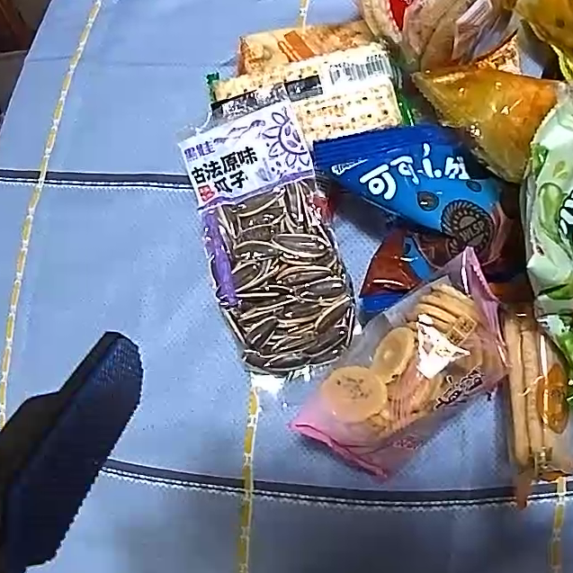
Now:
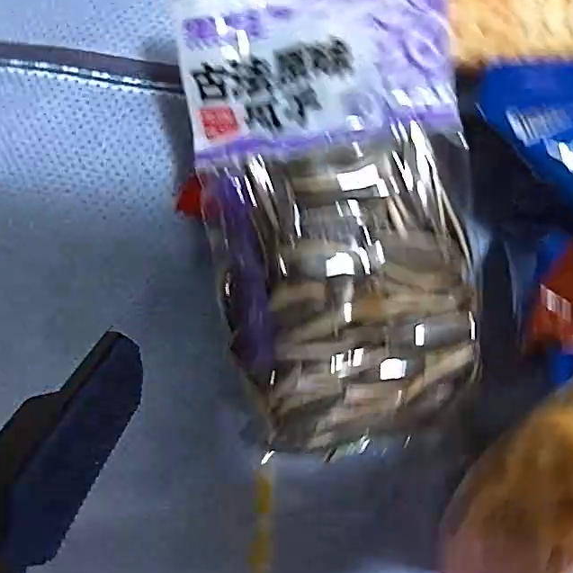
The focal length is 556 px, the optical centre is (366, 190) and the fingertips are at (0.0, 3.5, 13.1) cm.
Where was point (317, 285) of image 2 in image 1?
[253, 261]
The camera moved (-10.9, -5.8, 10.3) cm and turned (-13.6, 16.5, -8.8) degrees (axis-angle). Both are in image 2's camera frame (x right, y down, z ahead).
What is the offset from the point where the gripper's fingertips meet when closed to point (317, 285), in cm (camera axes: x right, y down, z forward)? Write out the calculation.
In image 1: (253, 261)
Lens distortion: small
Corrected for the turn = (253, 261) rotated by (13.6, -16.5, 8.8) degrees = (70, 95)
Shift in x = 70 - 317 = -247 px
Pixels from centre = 70 - 366 = -296 px
Depth = (focal length * move right - pixels from centre * move ahead) / shift = (556 * (-10.9) - (-296) * 10.3) / (-247) = (-6060.4 - (-3048.8)) / (-247) = -3011.6 / (-247) = 12.2 cm
Right of the camera = (x - centre x) * depth / focal length = (317 - 366) * 12.2 / 556 = -1.1 cm
Down from the camera = (y - centre y) * depth / focal length = (285 - 190) * 12.2 / 556 = 2.1 cm
From the fingertips = (right, down, depth) - fingertips = (-1.1, 2.1, 12.2) - (0.0, 3.5, 13.1) = (-1.1, -1.4, -0.9) cm
If I closed now, would that point be between the fingertips? maybe
